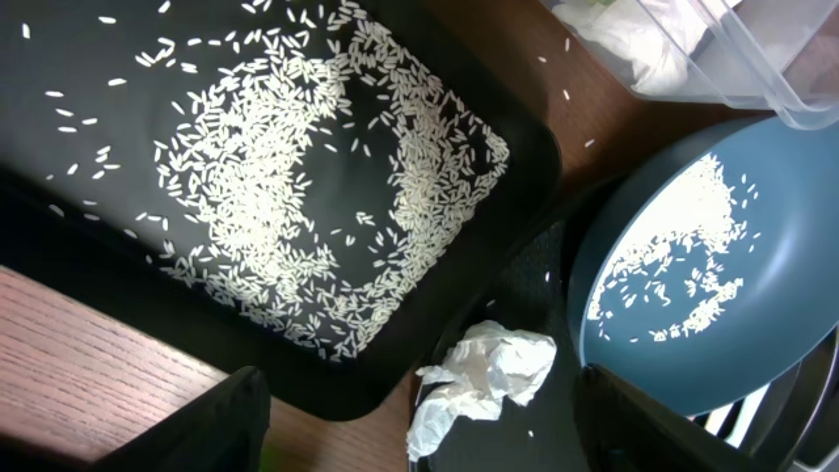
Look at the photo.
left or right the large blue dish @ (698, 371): right
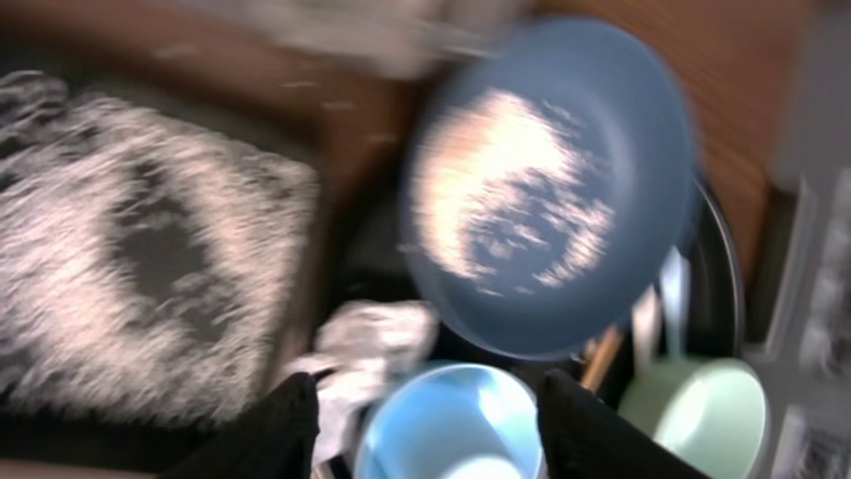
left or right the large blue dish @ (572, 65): right
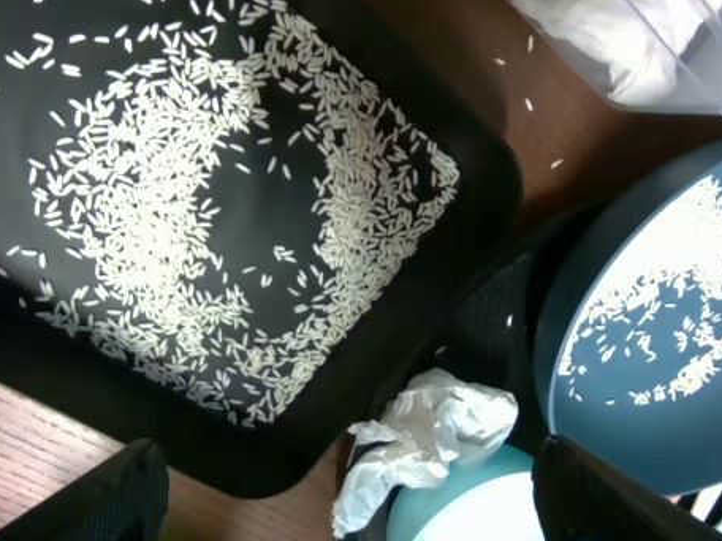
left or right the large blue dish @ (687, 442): right
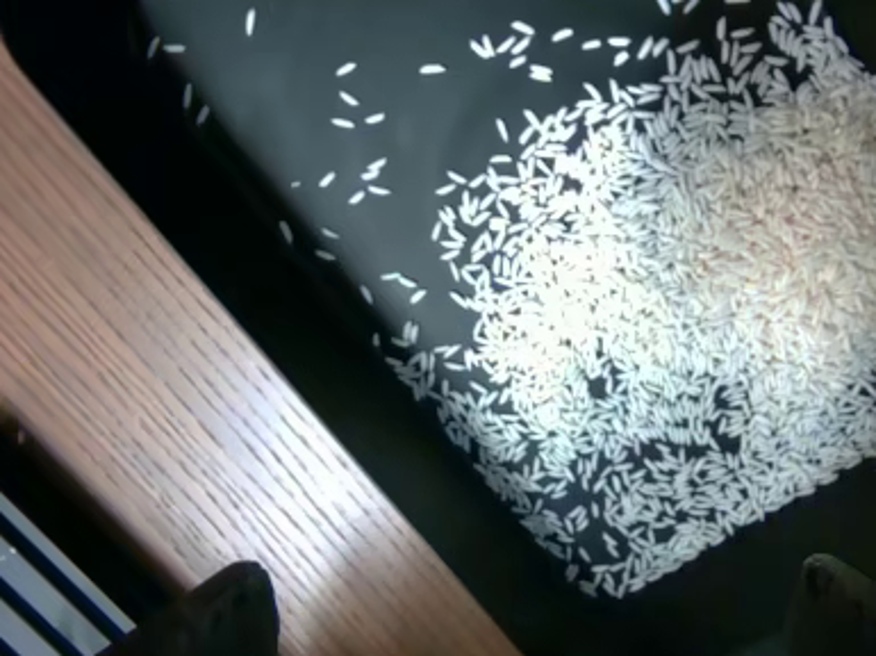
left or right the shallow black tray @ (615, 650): right
